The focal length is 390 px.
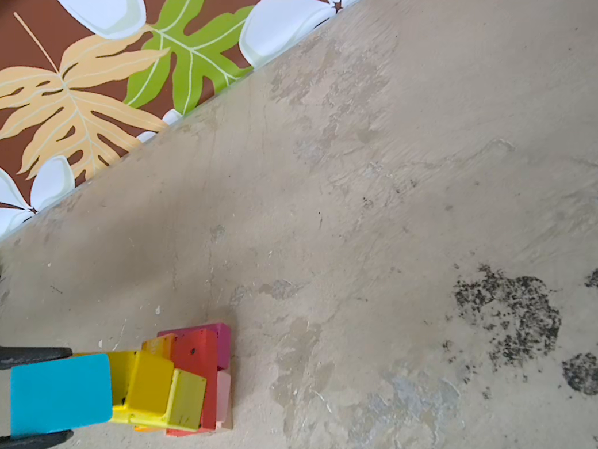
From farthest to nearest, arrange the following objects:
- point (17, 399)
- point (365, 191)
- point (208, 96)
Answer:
point (208, 96) > point (365, 191) > point (17, 399)

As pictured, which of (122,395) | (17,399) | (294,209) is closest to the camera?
(17,399)

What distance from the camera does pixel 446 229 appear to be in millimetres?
268

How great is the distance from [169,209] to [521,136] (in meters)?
0.315

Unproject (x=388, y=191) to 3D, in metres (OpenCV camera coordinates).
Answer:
(0.066, -0.022, 0.300)

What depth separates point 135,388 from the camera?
187mm

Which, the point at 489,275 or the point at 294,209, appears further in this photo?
the point at 294,209

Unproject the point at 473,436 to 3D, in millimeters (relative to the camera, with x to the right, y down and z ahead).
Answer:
(92, 106, 206)

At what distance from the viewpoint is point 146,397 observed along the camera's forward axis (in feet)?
0.628

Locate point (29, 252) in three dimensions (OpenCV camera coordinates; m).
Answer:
(-0.360, 0.036, 0.490)

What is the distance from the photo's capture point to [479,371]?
22.0cm

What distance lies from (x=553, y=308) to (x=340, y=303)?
0.123 m

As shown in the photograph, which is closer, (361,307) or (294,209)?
(361,307)

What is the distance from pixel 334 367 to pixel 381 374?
0.101 feet

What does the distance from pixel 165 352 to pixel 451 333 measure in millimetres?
187

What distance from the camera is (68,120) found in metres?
0.480

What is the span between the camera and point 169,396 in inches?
8.09

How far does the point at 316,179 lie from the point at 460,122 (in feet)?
0.378

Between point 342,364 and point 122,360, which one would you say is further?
point 342,364

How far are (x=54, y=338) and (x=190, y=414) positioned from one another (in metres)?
0.262

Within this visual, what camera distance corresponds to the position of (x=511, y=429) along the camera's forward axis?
0.661 feet

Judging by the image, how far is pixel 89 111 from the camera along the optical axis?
479 mm

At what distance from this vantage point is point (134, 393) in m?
0.186
